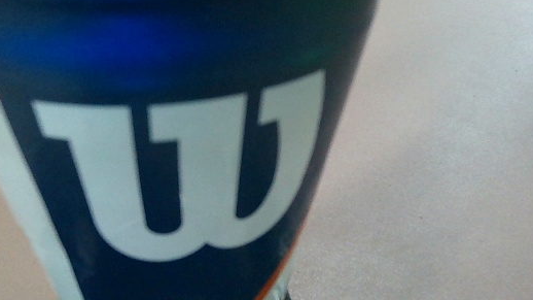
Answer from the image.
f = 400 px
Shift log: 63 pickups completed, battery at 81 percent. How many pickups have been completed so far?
63 pickups
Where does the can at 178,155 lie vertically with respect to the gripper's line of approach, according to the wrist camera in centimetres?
Just 6.9 cm up.
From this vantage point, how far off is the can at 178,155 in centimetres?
7.0 cm.
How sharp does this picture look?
Soft and somewhat blurry
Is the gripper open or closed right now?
Can't tell, no gripper is visible
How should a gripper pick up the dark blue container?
Gently around its sides, without squeezing hard
